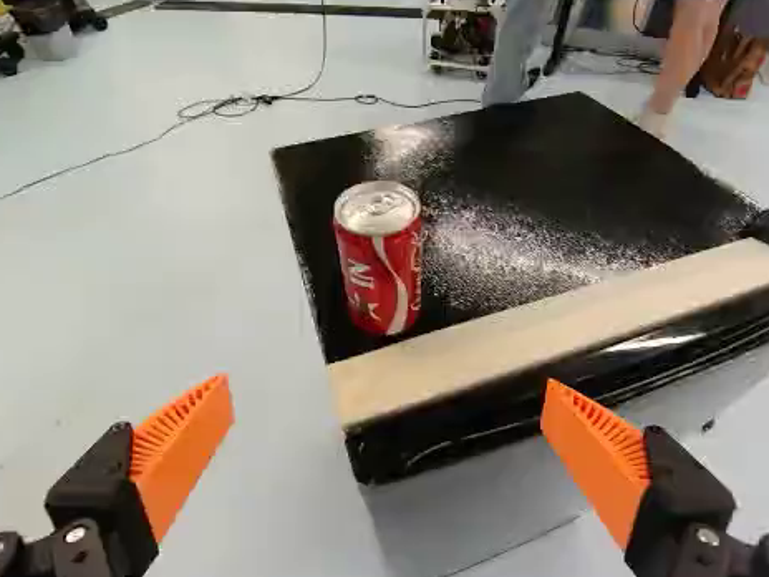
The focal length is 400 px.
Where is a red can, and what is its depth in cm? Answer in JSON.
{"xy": [378, 259], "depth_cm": 26.6}
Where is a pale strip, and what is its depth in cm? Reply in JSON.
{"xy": [574, 332], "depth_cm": 30.8}
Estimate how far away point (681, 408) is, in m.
0.40
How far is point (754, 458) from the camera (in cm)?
103.7
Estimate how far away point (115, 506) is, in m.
0.11
